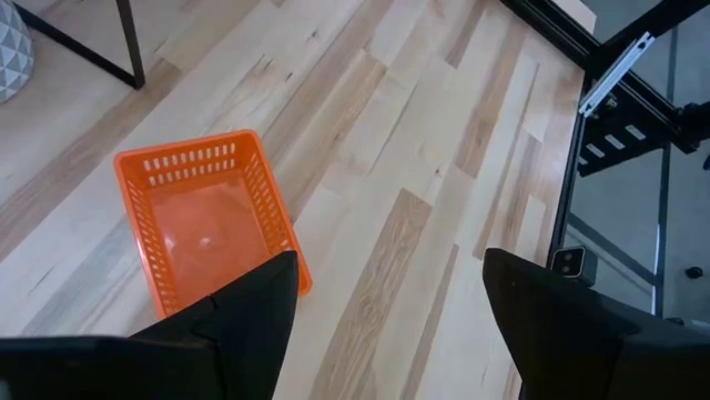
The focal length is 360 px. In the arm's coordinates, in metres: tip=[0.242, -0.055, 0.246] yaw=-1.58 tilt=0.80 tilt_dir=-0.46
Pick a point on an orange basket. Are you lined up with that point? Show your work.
Orange basket: pixel (208, 216)
Where the gripper would land, going straight down: (253, 313)
Error right in the picture ≈ -0.052 m
Error up in the picture ≈ 0.090 m
Picture right, in the arm's axes = (cos(yaw), sin(yaw)) = (cos(-1.58), sin(-1.58)) = (-0.009, -1.000)
Picture up, in the arm's axes = (-sin(yaw), cos(yaw)) = (1.000, -0.009)
Move = error right · picture right + error up · picture up = -0.052 · (-0.009, -1.000) + 0.090 · (1.000, -0.009) = (0.090, 0.051) m
Target = tip + move = (0.242, -0.055) + (0.090, 0.051) = (0.332, -0.004) m
Length of the move = √(0.090² + 0.051²) = 0.103 m
Lined up (within 0.02 m)? 0.103 ≥ 0.02, so no
